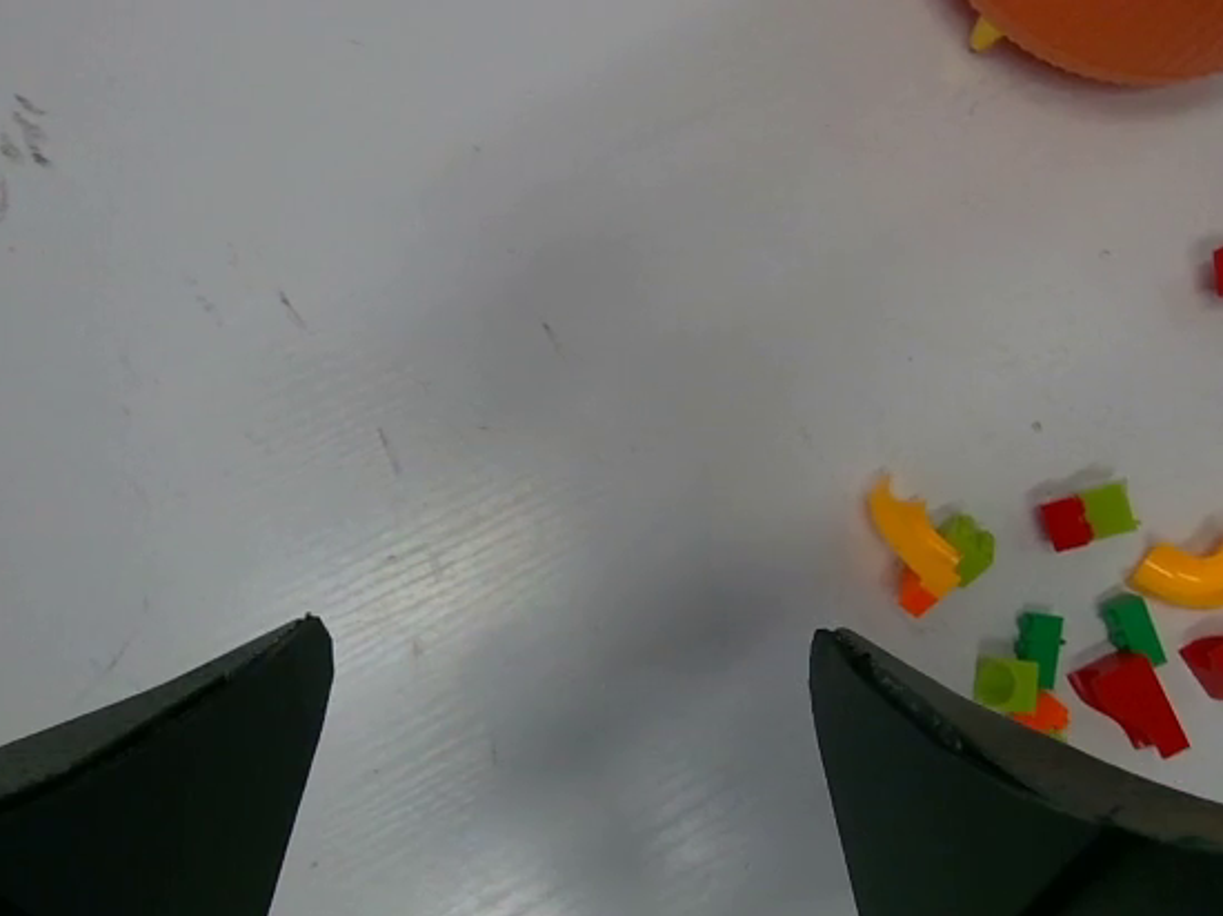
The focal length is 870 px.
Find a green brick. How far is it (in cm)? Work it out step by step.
Pixel: (1130, 628)
Endpoints: (1118, 595), (1139, 653)
Size in pixels = √((1139 − 1118)² + (653 − 595)²) = 62 px
Real size ≈ 2.0 cm
Distance from the camera = focal length × real size / size in pixels = 870 × 2.0 / 62 = 28.1 cm
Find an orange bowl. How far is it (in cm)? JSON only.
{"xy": [1130, 43], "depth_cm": 26.5}
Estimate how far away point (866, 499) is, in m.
0.283
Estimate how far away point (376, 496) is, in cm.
28.0
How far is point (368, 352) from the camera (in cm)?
28.3
